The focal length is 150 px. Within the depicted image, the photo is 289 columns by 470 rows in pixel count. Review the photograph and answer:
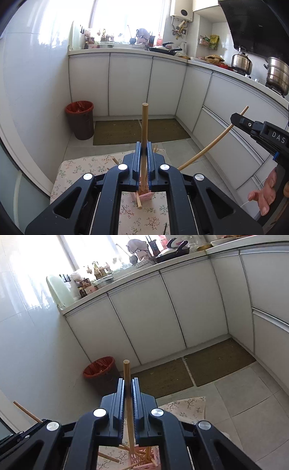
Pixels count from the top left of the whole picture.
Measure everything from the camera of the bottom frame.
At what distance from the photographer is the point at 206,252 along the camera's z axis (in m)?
0.828

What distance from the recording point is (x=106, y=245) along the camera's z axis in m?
1.346

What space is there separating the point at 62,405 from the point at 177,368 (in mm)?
874

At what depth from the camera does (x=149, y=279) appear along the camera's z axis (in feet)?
3.131

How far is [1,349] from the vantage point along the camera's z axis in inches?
17.80

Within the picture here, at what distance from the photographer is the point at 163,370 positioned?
4.050 ft

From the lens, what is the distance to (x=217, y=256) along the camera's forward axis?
0.752m

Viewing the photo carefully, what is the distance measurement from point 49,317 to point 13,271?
43.3cm

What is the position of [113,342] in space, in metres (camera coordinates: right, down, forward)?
(-0.243, -0.081, 1.174)

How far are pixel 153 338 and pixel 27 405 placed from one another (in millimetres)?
958

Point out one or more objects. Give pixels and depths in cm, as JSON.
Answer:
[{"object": "pink basket", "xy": [147, 466], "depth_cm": 31.1}]

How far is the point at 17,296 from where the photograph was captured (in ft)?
1.977

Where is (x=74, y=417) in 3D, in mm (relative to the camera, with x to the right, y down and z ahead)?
(-430, 414, 814)

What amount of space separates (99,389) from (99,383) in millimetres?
71

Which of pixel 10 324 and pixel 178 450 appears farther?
pixel 10 324

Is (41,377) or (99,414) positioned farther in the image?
(41,377)

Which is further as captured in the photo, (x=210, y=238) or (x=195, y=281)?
(x=210, y=238)

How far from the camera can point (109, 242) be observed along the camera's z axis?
4.381ft
